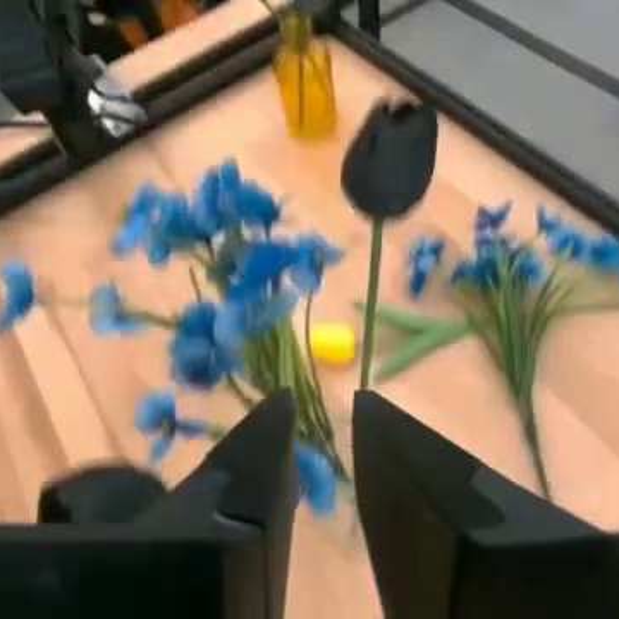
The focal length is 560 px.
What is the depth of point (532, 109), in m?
1.845
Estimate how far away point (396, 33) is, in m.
2.207
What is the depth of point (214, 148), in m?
0.697
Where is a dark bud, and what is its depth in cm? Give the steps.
Pixel: (387, 165)
Edges: (354, 140), (430, 178)
Apparent size = √((430 − 354)² + (178 − 140)²) = 85 px
Actual size ≈ 3.3 cm
Distance from the camera = focal length × actual size ÷ apparent size = 560 × 3.3 ÷ 85 = 21.7 cm
